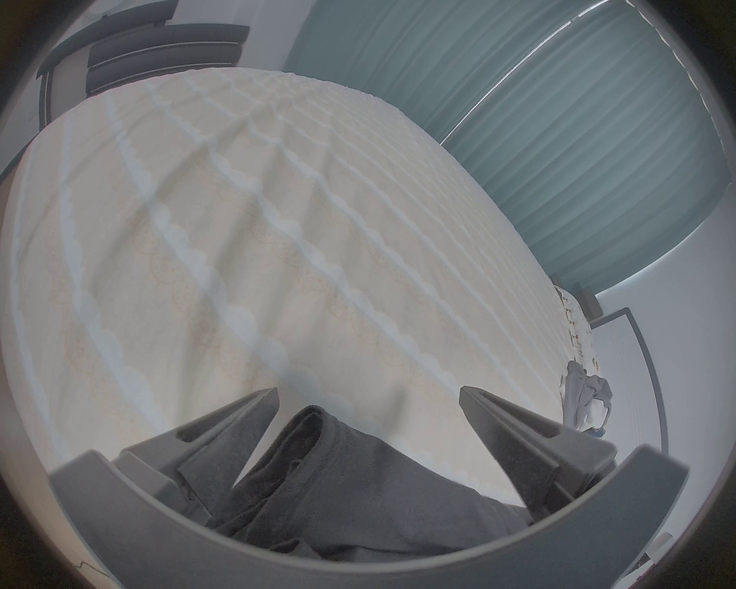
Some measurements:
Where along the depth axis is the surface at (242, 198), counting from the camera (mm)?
139 mm.
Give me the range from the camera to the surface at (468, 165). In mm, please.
Roughly 1125 mm from the viewpoint.
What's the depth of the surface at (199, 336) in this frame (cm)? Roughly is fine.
I'd say 9 cm.
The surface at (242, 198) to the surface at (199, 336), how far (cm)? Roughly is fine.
It comes to 11 cm.
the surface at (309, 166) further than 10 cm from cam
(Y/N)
Y
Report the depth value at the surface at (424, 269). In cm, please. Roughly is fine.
Looks like 23 cm.
